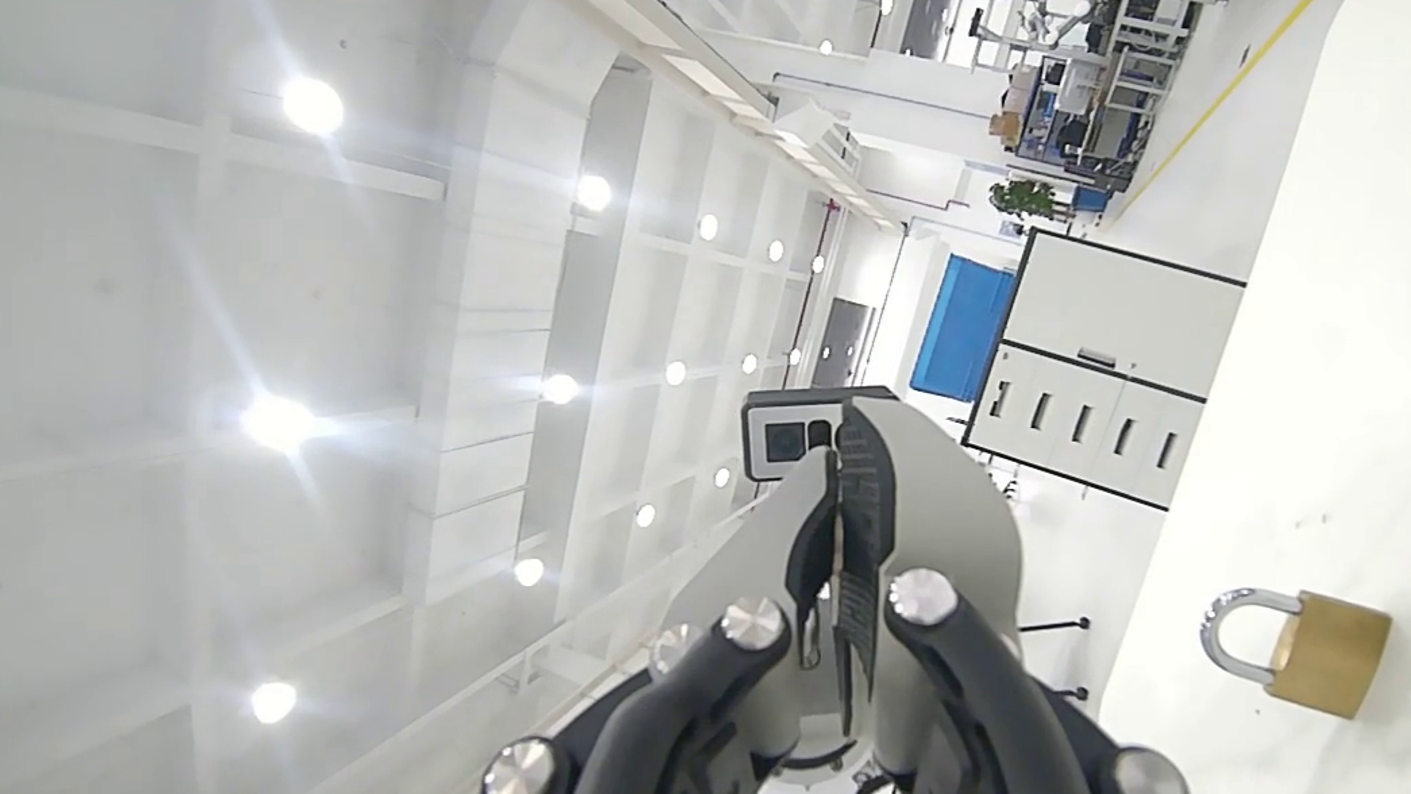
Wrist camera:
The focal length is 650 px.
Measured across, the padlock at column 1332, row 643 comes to 4 centimetres.
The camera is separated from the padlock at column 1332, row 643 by 24 centimetres.
